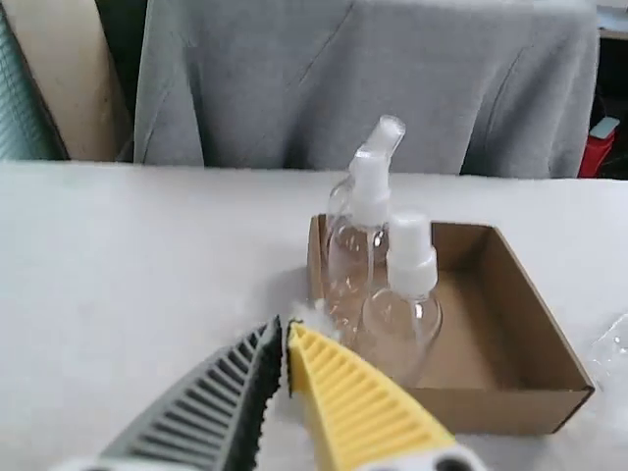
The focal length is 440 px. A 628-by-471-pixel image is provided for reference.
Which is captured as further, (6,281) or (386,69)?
(386,69)

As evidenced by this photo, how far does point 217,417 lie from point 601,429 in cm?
29.2

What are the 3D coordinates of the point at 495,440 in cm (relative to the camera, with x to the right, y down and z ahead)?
(10.8, 12.3, 26.8)

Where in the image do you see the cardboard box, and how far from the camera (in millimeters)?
[510,413], 258 millimeters

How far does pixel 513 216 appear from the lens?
0.462 meters

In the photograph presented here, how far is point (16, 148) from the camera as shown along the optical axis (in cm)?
109.1

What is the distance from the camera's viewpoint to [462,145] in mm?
502

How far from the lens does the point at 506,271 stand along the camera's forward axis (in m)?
0.331

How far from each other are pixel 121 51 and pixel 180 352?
5.230ft

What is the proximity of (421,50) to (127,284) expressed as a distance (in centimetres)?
34.8

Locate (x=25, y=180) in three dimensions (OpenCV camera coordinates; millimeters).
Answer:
(-288, -55, 441)

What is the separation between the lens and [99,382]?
272 millimetres

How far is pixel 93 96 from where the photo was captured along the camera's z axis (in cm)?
142.8

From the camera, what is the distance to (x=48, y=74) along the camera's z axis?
1.173 m

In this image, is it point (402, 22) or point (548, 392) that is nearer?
point (548, 392)

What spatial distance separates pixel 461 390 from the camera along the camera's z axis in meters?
0.245

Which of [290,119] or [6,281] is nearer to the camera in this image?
[6,281]

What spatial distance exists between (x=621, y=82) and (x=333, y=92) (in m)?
1.599
